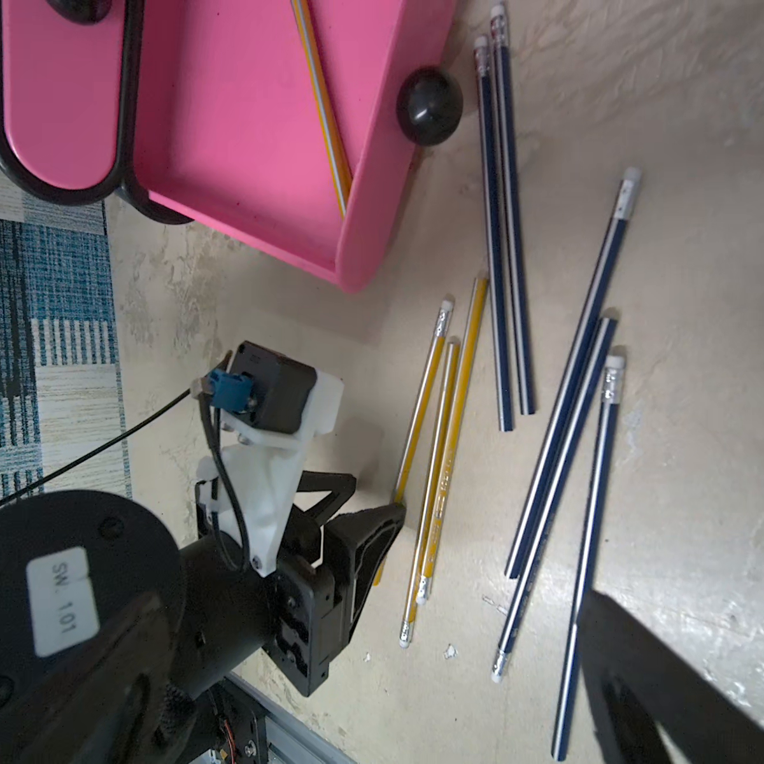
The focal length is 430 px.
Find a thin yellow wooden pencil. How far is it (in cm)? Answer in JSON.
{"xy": [452, 343], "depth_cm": 24.8}
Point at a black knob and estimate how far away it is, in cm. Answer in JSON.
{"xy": [431, 99], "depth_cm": 19.3}
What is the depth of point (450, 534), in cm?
26.1
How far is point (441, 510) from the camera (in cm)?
26.0
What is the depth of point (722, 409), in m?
0.167
